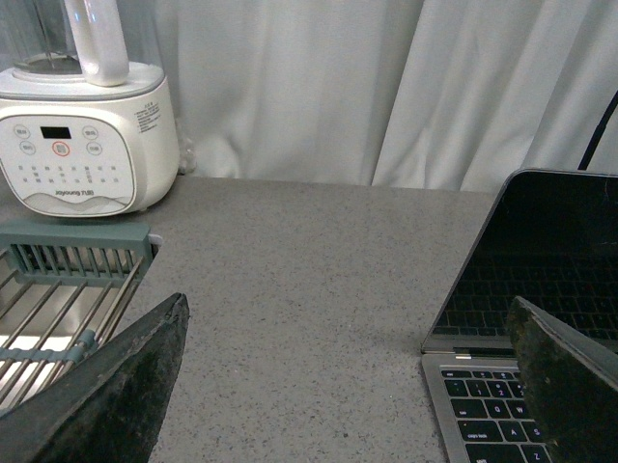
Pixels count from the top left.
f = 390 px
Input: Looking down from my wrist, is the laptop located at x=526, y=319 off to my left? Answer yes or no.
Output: No
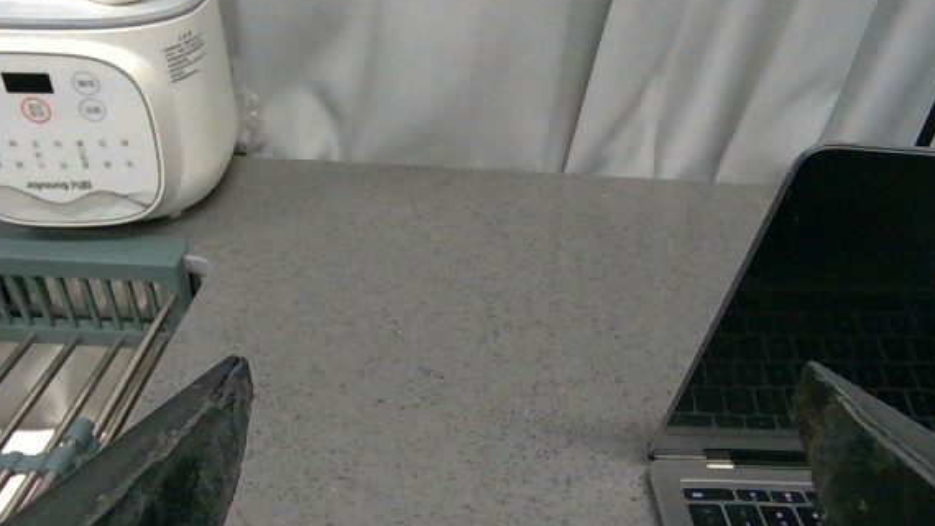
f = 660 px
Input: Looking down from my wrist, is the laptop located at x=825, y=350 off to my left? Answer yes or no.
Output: No
